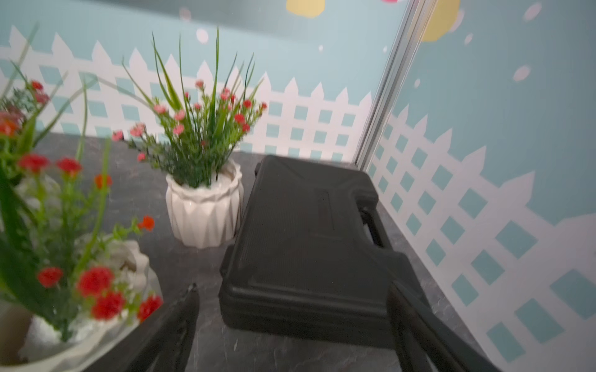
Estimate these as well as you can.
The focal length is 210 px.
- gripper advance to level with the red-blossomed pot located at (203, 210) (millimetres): 129
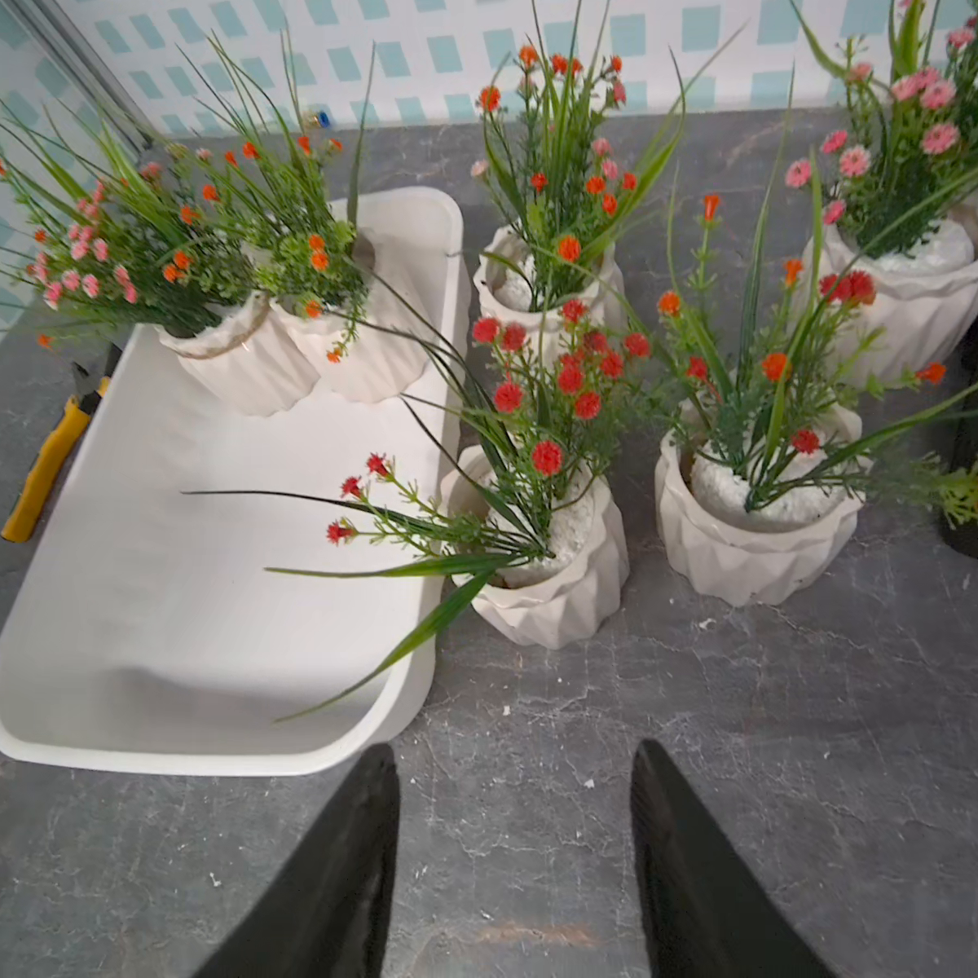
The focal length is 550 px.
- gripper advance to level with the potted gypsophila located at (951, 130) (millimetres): 172
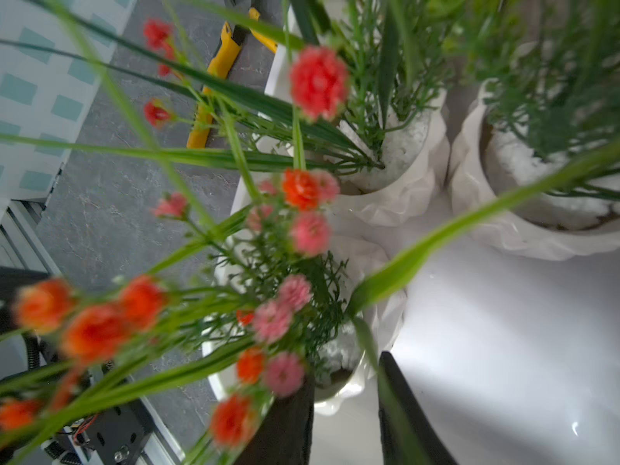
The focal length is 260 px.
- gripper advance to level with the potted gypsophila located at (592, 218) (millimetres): 42
